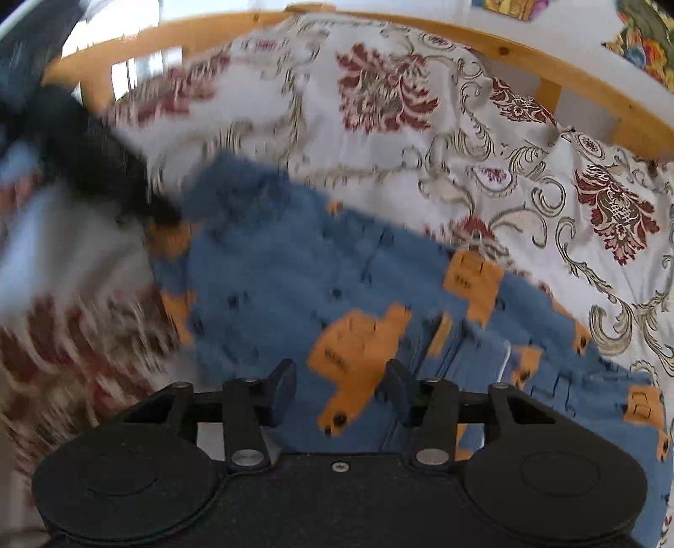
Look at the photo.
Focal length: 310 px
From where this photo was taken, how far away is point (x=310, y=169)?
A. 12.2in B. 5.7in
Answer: A
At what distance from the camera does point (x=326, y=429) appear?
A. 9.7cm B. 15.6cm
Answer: B
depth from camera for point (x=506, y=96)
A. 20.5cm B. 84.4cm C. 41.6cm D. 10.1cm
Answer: C
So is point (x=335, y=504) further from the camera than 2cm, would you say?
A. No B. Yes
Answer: B
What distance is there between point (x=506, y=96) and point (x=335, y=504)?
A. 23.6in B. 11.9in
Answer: A
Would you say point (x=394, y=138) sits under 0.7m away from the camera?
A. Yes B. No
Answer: A
